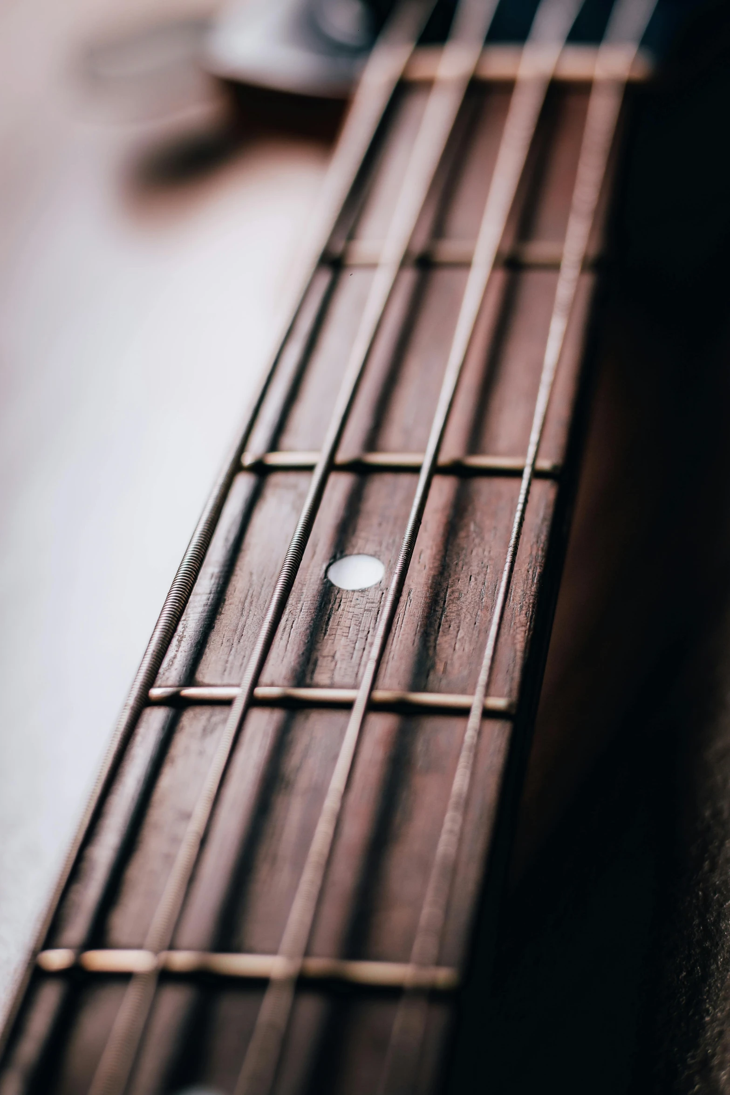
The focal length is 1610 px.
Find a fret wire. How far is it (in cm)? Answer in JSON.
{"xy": [246, 967], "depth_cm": 17.8}
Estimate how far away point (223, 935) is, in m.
0.181
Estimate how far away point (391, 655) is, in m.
0.207
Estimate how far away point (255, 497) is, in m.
0.234
